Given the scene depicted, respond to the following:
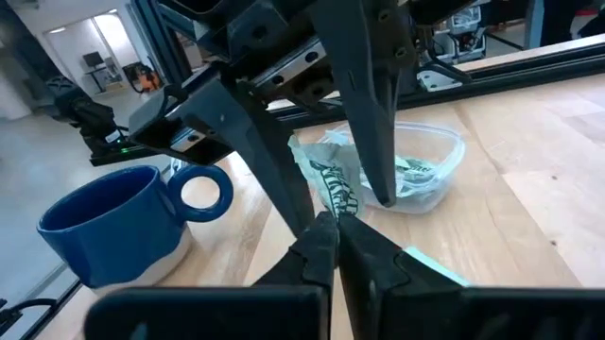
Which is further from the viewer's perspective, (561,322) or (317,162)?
(317,162)

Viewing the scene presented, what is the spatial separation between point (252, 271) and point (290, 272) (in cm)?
21.7

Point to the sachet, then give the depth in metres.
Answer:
(329, 194), 0.116 metres

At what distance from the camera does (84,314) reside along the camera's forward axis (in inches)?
10.76

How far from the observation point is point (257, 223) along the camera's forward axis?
324mm

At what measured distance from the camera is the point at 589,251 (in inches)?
7.97

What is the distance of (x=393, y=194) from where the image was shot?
4.24 inches

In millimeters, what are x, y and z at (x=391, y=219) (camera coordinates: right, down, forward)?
(80, 43, 278)

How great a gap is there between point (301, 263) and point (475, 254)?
0.671ft

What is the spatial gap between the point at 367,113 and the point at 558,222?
0.215 m

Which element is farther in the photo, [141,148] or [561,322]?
[141,148]

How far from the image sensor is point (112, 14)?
3.979m

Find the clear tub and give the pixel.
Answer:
[454,142]

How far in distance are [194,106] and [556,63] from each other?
533 millimetres

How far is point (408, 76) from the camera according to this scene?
466 mm

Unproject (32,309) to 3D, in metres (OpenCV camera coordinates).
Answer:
(-0.258, 0.131, 0.289)

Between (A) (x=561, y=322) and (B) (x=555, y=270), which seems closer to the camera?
(A) (x=561, y=322)

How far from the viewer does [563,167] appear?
10.93 inches

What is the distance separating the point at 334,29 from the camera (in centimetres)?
11.2
